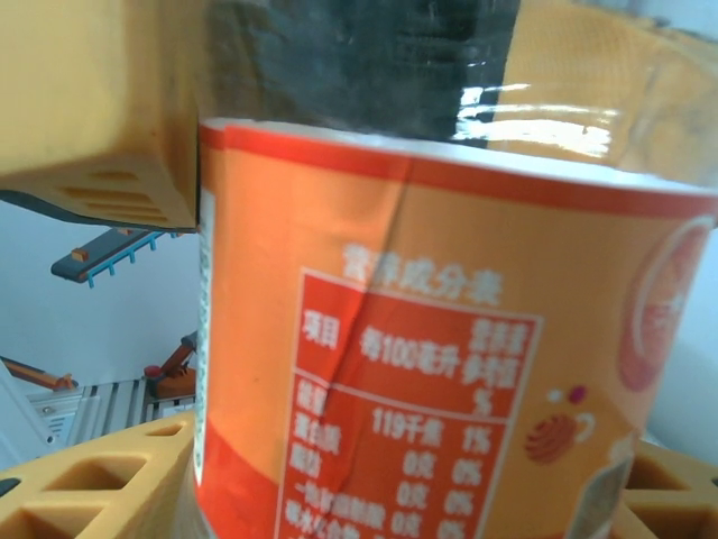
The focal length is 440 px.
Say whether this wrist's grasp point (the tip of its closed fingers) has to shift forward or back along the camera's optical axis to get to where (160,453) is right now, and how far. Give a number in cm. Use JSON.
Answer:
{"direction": "back", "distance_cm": 2.2}

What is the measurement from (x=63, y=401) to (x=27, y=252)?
0.236 metres

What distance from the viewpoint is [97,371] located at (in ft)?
2.252

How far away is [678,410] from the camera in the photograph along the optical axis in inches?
26.77

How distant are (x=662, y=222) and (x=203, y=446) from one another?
0.064 meters

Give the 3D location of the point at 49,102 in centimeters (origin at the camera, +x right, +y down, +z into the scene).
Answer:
(-2.7, -1.4, 3.8)

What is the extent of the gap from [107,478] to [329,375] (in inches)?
1.98

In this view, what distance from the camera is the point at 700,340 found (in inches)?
25.45

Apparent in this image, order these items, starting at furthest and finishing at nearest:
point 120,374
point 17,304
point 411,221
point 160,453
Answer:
1. point 120,374
2. point 17,304
3. point 160,453
4. point 411,221

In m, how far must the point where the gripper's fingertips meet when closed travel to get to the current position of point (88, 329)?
0.692

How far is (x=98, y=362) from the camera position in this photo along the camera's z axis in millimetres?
680

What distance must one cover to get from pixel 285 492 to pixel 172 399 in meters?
0.752

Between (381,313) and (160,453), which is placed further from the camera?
(160,453)

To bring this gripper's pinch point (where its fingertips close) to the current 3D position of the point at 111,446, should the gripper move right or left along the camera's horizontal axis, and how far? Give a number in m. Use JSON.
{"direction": "left", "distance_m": 0.042}

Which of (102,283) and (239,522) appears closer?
(239,522)

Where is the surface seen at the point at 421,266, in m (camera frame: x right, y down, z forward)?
(0.006, 0.000, 0.045)

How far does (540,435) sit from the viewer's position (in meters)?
0.048

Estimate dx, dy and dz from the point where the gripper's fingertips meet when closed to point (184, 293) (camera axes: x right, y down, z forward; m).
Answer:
(-0.270, 0.004, 0.584)

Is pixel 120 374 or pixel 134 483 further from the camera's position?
pixel 120 374

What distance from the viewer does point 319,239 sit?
47 mm

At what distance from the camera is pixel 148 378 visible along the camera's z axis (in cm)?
72.0

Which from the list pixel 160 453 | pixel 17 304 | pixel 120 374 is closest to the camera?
pixel 160 453

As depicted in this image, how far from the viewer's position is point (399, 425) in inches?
1.91

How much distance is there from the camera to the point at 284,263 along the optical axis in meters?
0.048

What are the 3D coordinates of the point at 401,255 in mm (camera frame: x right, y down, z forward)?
(4, -1, 45)
